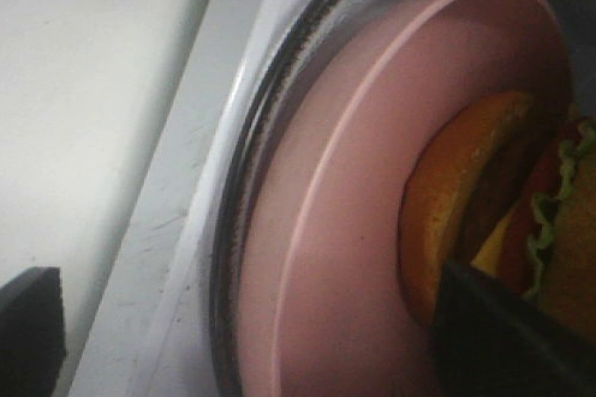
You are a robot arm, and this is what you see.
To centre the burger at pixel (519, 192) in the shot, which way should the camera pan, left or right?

right

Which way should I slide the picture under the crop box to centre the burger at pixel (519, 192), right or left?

left

